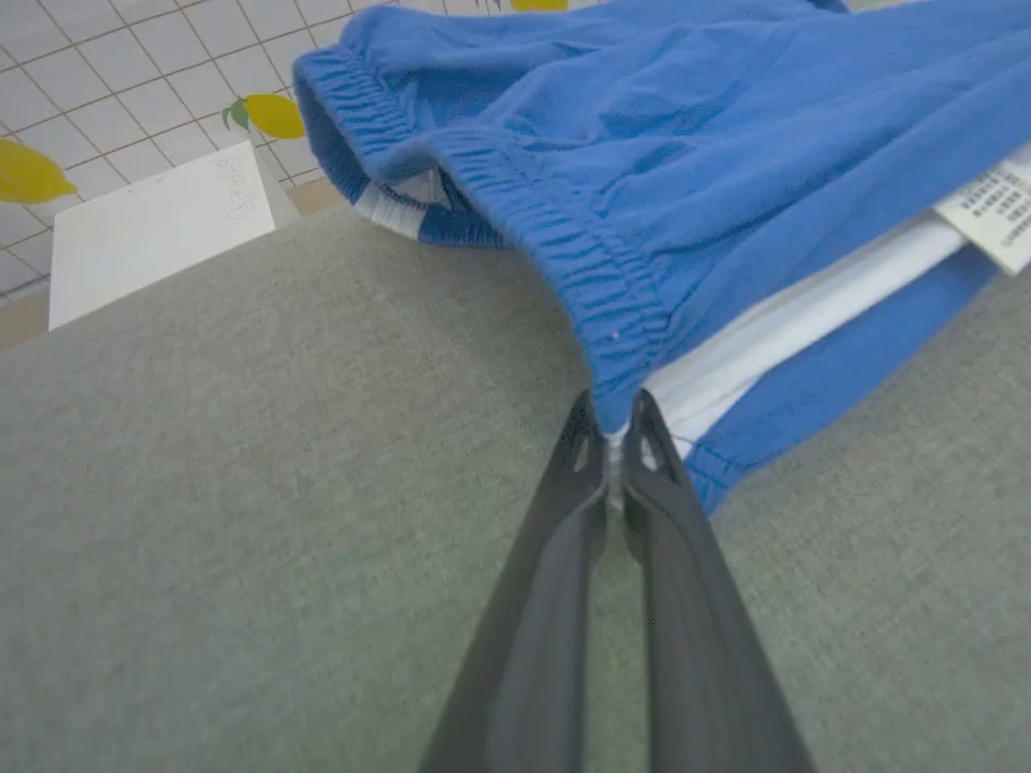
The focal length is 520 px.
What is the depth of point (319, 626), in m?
0.114
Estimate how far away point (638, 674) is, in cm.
10.4
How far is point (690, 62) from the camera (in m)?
0.189
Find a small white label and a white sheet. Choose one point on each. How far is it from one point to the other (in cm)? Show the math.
Small white label: at (1004, 215), depth ≈ 13.8 cm
White sheet: at (155, 231), depth ≈ 52.2 cm
Gap across the image ≈ 56.9 cm
Depth gap = 52.2 - 13.8 = 38.4 cm
Distance = √(gap across the image² + depth gap²) = √(56.9² + 38.4²) = 68.6 cm
